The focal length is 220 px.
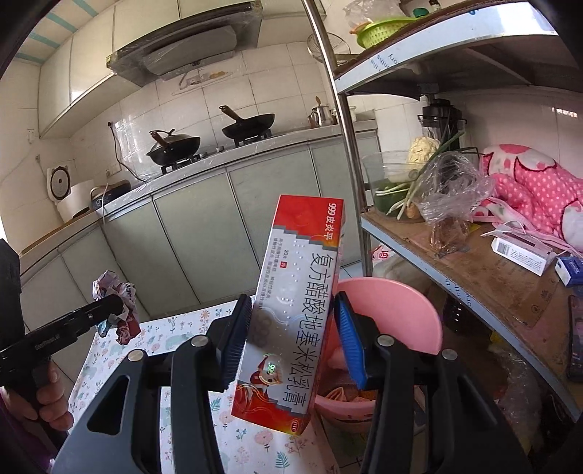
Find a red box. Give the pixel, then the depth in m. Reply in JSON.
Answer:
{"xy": [295, 302], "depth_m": 0.115}

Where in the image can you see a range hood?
[182,47]

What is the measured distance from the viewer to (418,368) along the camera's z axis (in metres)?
0.065

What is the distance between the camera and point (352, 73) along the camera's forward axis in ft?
1.259

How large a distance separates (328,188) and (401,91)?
61.6 centimetres

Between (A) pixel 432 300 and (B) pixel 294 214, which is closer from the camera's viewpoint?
(B) pixel 294 214

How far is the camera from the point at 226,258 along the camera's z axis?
110.7cm

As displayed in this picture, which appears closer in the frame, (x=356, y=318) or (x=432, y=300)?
(x=356, y=318)

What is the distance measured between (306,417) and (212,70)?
1770mm

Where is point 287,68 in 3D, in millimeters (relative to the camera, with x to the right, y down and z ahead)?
(-35, -1234, 1267)

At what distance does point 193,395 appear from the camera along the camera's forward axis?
0.162ft

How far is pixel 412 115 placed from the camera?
709 mm

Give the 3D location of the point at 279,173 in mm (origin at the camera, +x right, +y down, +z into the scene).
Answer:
(-58, -309, 1004)

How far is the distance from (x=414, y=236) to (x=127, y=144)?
1820 millimetres

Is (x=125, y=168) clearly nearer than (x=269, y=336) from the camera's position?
No

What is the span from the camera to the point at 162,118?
1223 millimetres

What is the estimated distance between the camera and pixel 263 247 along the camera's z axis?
1.126m

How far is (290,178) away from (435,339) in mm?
924

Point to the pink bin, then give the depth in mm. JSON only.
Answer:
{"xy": [394, 314], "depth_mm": 339}

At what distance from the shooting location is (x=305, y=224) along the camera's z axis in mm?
132
